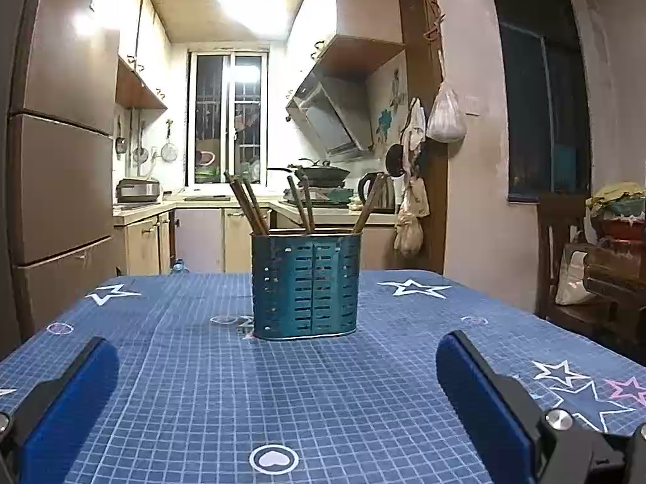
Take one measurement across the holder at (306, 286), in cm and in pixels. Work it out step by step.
Real span ≈ 14.2 cm
Edges: (252, 286), (357, 286)
Apparent span = 357 - 252 = 105 px
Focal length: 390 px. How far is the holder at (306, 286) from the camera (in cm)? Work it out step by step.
Distance from the camera = focal length × real span / apparent span = 390 × 14.2 / 105 = 52.7 cm
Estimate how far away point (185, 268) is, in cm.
292.7
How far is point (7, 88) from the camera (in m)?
0.69
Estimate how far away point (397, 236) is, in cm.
167.3
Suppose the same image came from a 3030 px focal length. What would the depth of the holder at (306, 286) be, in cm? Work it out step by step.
Distance from the camera = focal length × real span / apparent span = 3030 × 14.2 / 105 = 409.8 cm
